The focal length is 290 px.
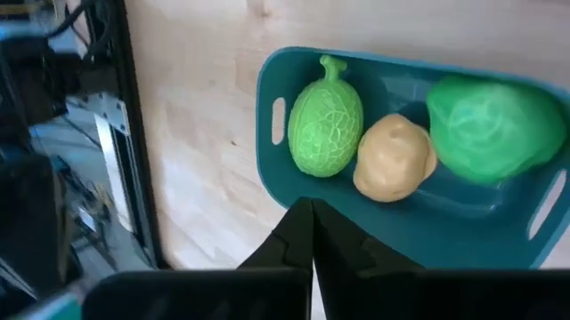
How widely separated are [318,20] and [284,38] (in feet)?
0.11

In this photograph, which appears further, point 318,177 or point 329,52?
point 318,177

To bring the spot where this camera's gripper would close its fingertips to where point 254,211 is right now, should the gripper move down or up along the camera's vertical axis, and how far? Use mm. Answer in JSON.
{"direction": "down", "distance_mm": 35}

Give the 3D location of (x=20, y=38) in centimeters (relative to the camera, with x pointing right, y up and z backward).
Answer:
(-28.5, 13.3, -30.6)

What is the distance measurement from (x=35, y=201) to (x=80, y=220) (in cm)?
472.8

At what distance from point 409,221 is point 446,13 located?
0.12 m

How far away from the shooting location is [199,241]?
43.2 cm

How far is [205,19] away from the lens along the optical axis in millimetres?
266

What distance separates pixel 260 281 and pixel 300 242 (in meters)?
0.04

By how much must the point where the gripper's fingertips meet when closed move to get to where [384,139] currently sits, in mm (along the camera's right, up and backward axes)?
(44, 32, -51)

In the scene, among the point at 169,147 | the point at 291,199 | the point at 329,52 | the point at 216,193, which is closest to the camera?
the point at 329,52

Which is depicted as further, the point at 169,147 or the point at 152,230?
the point at 152,230

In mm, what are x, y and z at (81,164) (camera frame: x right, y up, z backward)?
(-2420, -24, -3359)

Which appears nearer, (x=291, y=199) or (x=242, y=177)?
(x=291, y=199)

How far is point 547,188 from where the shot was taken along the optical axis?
0.15 metres

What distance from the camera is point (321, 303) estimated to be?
0.30 metres

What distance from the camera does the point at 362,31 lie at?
18.2cm

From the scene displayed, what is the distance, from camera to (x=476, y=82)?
0.13 metres

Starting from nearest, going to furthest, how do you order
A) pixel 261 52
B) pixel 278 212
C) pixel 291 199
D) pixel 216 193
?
pixel 291 199
pixel 261 52
pixel 278 212
pixel 216 193

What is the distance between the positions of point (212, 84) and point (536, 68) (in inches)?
9.91

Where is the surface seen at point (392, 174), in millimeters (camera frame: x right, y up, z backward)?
(59, -7, -162)

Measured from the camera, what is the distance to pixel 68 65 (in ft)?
1.09

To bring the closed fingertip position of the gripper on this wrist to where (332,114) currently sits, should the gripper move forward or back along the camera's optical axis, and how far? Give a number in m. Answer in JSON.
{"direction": "forward", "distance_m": 0.059}

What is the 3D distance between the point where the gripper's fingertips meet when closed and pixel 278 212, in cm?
18.9

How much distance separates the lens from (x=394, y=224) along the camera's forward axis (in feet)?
0.61

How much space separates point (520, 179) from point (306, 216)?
0.456 ft

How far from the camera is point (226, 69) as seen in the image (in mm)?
271
